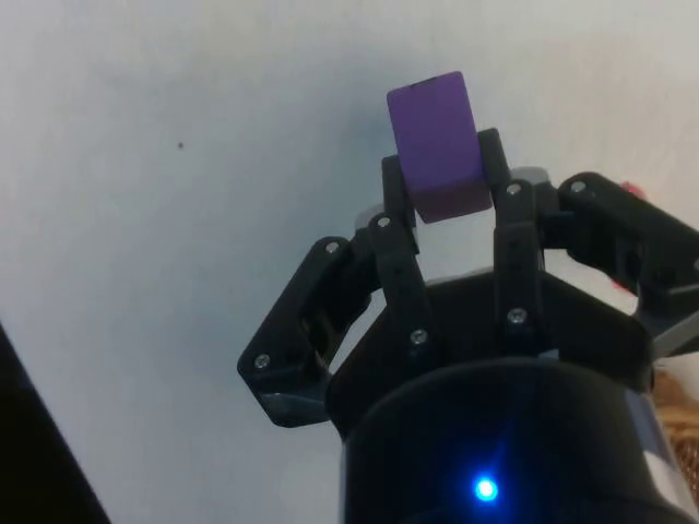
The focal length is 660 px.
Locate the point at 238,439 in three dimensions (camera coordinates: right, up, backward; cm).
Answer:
(-8.4, -12.4, -49.7)

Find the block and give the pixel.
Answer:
(437,145)

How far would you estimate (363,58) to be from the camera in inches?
12.57

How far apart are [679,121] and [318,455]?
12.95 inches

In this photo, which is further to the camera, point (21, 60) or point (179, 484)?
point (179, 484)

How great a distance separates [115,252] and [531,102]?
25.6 centimetres

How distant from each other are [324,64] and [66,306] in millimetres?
242

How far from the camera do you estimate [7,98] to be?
356mm

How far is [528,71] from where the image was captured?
0.314 metres

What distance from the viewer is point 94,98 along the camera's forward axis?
349mm

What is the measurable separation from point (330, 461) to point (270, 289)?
16.2cm

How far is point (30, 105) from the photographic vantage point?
35.6cm

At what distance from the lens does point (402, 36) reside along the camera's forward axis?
311 mm

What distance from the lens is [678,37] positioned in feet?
0.975

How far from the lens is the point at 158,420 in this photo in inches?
19.46

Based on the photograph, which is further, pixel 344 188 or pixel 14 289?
pixel 14 289

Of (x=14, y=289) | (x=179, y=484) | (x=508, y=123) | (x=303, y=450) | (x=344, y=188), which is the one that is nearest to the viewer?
(x=508, y=123)

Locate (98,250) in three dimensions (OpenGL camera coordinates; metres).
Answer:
(-0.154, 0.014, -0.408)
